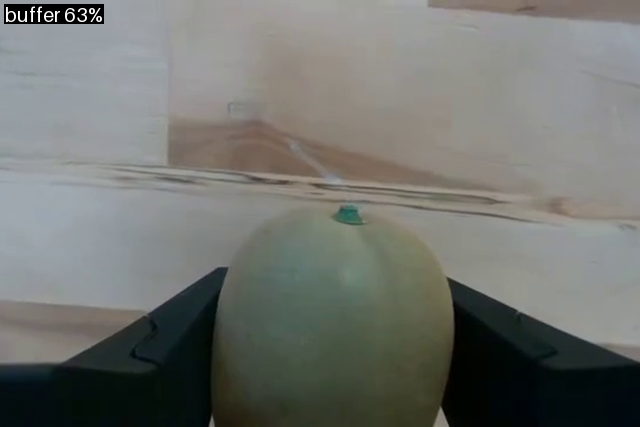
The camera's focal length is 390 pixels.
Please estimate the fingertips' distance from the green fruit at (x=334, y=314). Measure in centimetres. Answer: 3.9 centimeters
